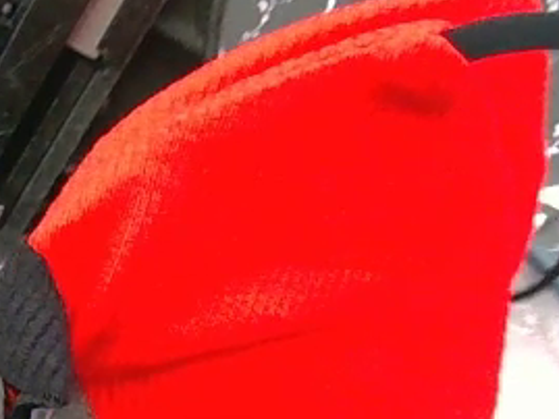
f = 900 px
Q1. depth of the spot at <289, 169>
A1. 140 mm

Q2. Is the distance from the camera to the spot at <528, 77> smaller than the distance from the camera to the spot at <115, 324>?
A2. no

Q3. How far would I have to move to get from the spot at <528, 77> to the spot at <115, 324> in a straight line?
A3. 77 mm

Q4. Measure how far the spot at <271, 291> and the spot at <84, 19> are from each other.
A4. 78 mm

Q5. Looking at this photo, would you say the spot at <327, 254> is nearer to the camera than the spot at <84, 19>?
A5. yes

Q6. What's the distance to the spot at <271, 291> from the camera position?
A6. 142 mm

